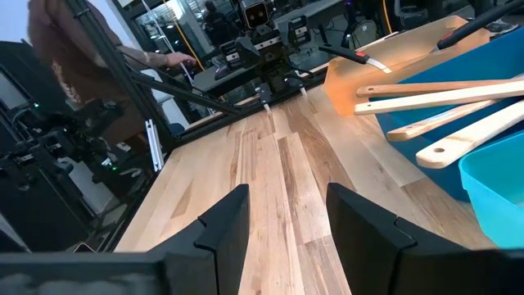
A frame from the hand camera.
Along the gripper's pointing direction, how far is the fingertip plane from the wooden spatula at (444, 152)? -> 9.8cm
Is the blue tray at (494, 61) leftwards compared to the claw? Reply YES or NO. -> NO
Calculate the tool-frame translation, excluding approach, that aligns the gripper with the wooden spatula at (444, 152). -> 12.8cm to the right, then 2.1cm down
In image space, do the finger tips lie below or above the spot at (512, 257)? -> above
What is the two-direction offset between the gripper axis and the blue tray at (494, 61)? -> 30.5cm to the right, then 3.8cm up
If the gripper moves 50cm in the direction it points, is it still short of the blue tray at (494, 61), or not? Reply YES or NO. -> NO
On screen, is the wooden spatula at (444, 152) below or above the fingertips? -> above
